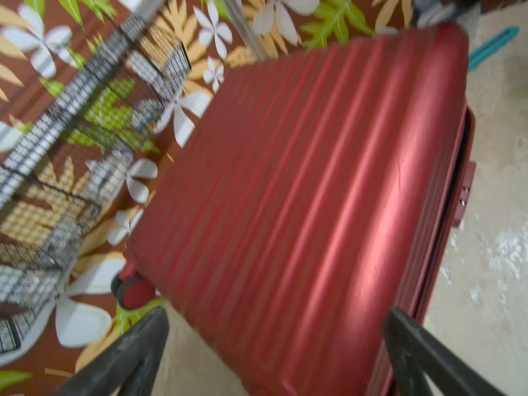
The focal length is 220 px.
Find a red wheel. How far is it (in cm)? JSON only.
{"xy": [135, 290], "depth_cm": 34.7}
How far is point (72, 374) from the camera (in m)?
0.494
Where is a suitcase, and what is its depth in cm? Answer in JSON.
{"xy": [289, 235], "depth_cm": 21.3}
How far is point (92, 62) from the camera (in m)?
0.453
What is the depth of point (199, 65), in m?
0.681
